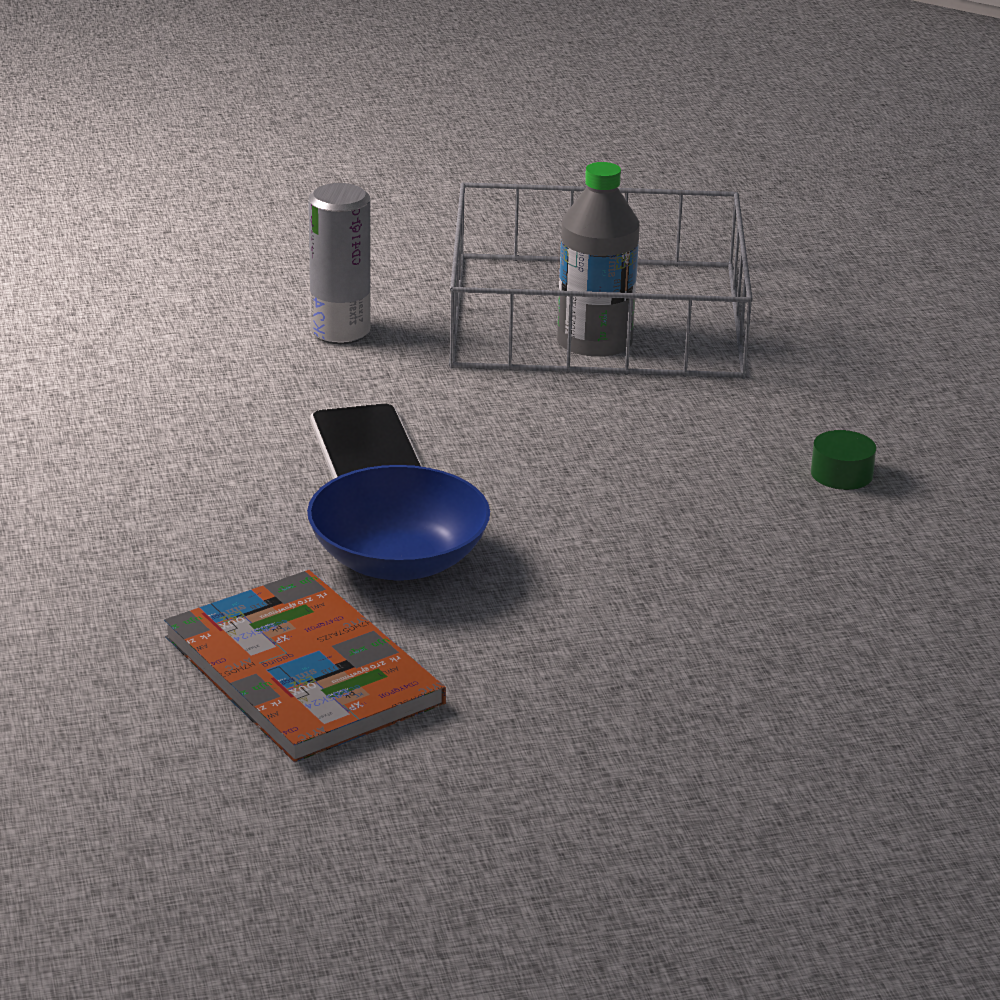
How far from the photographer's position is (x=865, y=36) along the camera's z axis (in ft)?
9.471

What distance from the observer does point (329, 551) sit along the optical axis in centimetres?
184.9

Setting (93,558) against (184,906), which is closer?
(184,906)

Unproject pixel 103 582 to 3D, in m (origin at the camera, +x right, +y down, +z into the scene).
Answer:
(-0.295, 0.061, 1.857)

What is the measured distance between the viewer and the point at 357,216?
2133 mm

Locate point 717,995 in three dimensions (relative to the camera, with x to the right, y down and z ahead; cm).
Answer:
(13.0, 29.5, 148.8)

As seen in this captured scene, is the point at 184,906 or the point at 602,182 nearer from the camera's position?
the point at 184,906

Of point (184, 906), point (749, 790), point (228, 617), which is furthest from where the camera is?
point (228, 617)

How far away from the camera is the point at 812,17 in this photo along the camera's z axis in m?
2.937

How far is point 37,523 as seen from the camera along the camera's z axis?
192.6cm

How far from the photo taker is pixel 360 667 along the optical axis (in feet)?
5.722

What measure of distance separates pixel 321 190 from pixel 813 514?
0.521 metres

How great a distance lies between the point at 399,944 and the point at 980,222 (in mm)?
1202

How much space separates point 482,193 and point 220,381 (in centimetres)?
46.1

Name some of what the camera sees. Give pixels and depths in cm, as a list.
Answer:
- can (340, 263): 215.0 cm
- cap (843, 459): 198.8 cm

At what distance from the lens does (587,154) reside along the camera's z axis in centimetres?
257.0

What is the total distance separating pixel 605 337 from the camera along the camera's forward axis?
2178mm

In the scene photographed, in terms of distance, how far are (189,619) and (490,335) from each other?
1.740 feet
